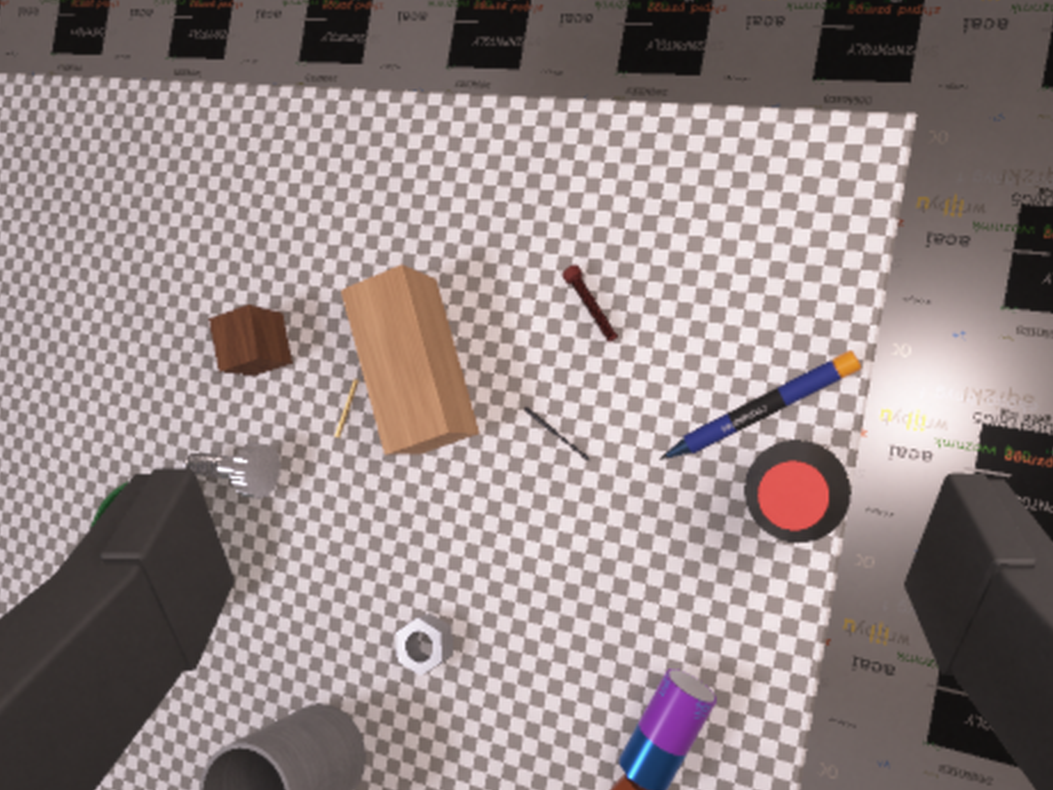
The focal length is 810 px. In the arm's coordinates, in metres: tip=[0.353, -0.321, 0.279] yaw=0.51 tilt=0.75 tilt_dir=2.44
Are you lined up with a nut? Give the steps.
Nut: pixel (413, 649)
Spot straight below the gripper: (749, 473)
Offset right in the picture: about -0.227 m
Offset up in the picture: about -0.123 m
Picture right, in the arm's axes = (cos(yaw), sin(yaw)) = (cos(0.51), sin(0.51)) = (0.873, 0.488)
Picture up, in the arm's axes = (-sin(yaw), cos(yaw)) = (-0.488, 0.873)
Move = offset right * picture right + offset up * picture up = -0.227 * (0.873, 0.488) + (-0.123) * (-0.488, 0.873) = (-0.138, -0.218) m
New position = tip + move = (0.353, -0.321) + (-0.138, -0.218) = (0.215, -0.539) m
Distance to move = sqrt((-0.138)^2 + (-0.218)^2) = 0.258 m
Lined up (within 0.02 m)? 0.258 >= 0.02, so no
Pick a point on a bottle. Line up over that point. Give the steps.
Bottle: pixel (797, 491)
Spot straight below the gripper: (749, 473)
Offset right in the picture: about 0.024 m
Offset up in the picture: about -0.006 m
Picture right, in the arm's axes = (cos(yaw), sin(yaw)) = (cos(0.51), sin(0.51)) = (0.873, 0.488)
Picture up, in the arm's axes = (-sin(yaw), cos(yaw)) = (-0.488, 0.873)
Move = offset right * picture right + offset up * picture up = 0.024 * (0.873, 0.488) + (-0.006) * (-0.488, 0.873) = (0.024, 0.006) m
New position = tip + move = (0.353, -0.321) + (0.024, 0.006) = (0.377, -0.315) m
Distance to move = sqrt(0.024^2 + 0.006^2) = 0.025 m
Lined up already (within 0.02 m)? 0.025 >= 0.02, so no
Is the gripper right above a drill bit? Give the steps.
Drill bit: pixel (555, 431)
Spot straight below the gripper: (749, 473)
Offset right in the picture: about -0.130 m
Offset up in the picture: about 0.021 m
Picture right, in the arm's axes = (cos(yaw), sin(yaw)) = (cos(0.51), sin(0.51)) = (0.873, 0.488)
Picture up, in the arm's axes = (-sin(yaw), cos(yaw)) = (-0.488, 0.873)
Move = offset right * picture right + offset up * picture up = -0.130 * (0.873, 0.488) + 0.021 * (-0.488, 0.873) = (-0.124, -0.045) m
New position = tip + move = (0.353, -0.321) + (-0.124, -0.045) = (0.229, -0.366) m
Distance to move = sqrt((-0.124)^2 + (-0.045)^2) = 0.132 m
Lined up (within 0.02 m)? 0.132 >= 0.02, so no
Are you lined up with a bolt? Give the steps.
Bolt: pixel (589, 301)
Spot straight below the gripper: (749, 473)
Offset right in the picture: about -0.106 m
Offset up in the picture: about 0.103 m
Picture right, in the arm's axes = (cos(yaw), sin(yaw)) = (cos(0.51), sin(0.51)) = (0.873, 0.488)
Picture up, in the arm's axes = (-sin(yaw), cos(yaw)) = (-0.488, 0.873)
Move = offset right * picture right + offset up * picture up = -0.106 * (0.873, 0.488) + 0.103 * (-0.488, 0.873) = (-0.143, 0.038) m
New position = tip + move = (0.353, -0.321) + (-0.143, 0.038) = (0.210, -0.283) m
Distance to move = sqrt((-0.143)^2 + 0.038^2) = 0.148 m
Lined up (within 0.02 m)? 0.148 >= 0.02, so no
